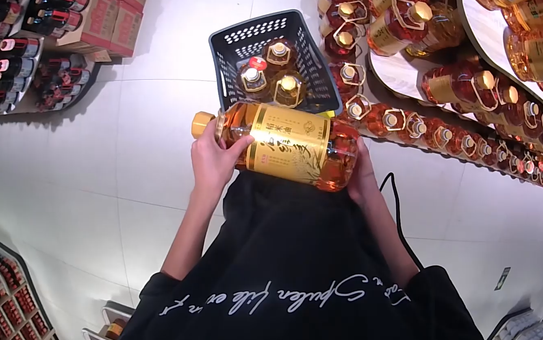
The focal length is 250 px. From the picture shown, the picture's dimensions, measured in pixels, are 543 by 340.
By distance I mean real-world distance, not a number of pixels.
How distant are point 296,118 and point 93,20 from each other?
1283 millimetres

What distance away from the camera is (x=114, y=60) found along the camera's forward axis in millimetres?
1339

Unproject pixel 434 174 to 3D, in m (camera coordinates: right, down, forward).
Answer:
(1.079, 0.013, 1.415)

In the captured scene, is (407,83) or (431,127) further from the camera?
(431,127)

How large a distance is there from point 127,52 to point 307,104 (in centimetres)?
119.5

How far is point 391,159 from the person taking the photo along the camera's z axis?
4.620ft

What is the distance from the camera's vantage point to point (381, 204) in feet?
1.532

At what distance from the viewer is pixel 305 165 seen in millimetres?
459

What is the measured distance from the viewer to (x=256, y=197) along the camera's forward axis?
505 mm

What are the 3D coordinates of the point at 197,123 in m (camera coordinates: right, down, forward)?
(-0.153, -0.099, 0.505)

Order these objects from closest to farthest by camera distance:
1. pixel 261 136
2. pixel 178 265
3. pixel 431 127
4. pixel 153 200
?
pixel 178 265
pixel 261 136
pixel 431 127
pixel 153 200

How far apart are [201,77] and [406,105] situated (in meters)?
1.345

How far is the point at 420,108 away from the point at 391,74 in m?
0.500

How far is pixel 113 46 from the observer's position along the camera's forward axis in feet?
3.759

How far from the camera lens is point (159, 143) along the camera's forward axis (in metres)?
1.724

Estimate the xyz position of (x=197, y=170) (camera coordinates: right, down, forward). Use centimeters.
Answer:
(-12.4, 0.0, 41.3)

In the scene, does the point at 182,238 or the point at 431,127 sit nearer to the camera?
the point at 182,238

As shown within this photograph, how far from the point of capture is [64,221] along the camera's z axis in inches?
60.11

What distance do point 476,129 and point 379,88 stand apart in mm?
739

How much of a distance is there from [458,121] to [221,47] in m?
1.370

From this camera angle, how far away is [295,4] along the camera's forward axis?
4.180ft

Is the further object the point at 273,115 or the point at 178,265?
the point at 273,115

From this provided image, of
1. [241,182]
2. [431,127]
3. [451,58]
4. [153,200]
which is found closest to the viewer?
[241,182]
